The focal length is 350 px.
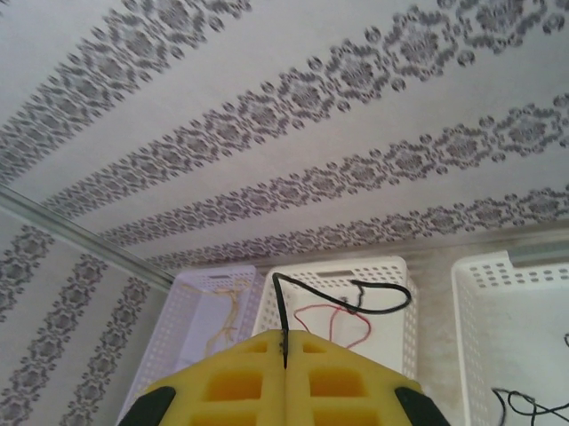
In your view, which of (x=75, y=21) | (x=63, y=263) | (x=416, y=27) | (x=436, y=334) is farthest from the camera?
(x=63, y=263)

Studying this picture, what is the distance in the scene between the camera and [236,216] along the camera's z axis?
0.616 m

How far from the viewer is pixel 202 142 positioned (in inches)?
18.37

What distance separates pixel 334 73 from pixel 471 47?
11.7cm

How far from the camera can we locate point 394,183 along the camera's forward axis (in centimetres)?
45.1

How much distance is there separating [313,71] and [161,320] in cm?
62.9

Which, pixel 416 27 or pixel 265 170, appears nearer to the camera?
pixel 416 27

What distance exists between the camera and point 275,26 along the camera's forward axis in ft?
1.013

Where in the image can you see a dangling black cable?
[347, 302]

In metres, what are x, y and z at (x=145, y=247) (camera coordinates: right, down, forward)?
(-0.334, 0.073, 0.835)

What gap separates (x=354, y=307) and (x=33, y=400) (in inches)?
26.92

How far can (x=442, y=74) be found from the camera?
31.1 centimetres

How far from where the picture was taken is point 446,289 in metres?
0.508

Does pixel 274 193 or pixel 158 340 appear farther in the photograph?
pixel 158 340

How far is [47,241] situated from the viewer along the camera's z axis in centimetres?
77.3

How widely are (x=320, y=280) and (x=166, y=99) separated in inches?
14.49

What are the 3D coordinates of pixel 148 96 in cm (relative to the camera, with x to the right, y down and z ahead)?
(-16.2, -14.4, 41.5)

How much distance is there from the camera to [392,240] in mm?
565
